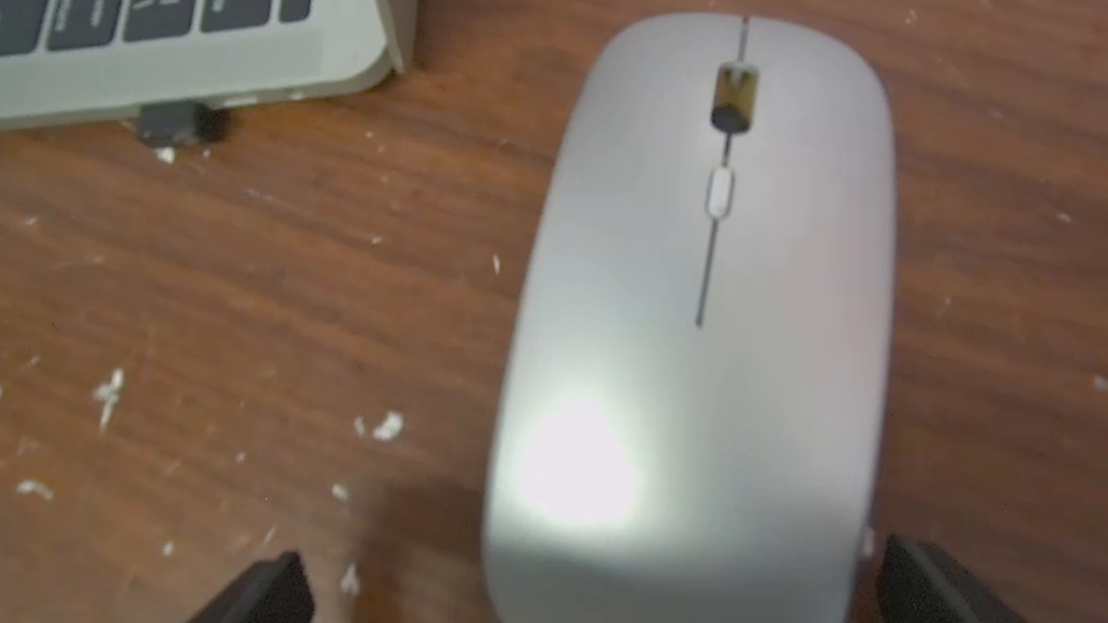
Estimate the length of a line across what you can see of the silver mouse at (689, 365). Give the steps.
Physical size ≈ 5.5 cm
Opposite edges: (512, 338), (886, 395)
Apparent size = √((886 − 512)² + (395 − 338)²) = 378 px
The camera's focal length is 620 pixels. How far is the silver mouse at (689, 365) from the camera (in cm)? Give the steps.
Depth = focal length × physical size / apparent size = 620 × 5.5 / 378 = 9.0 cm
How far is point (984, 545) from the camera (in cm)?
10.0
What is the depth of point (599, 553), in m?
0.087
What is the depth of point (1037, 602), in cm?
9.7
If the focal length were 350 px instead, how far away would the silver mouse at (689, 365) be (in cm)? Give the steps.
Depth = focal length × physical size / apparent size = 350 × 5.5 / 378 = 5.1 cm
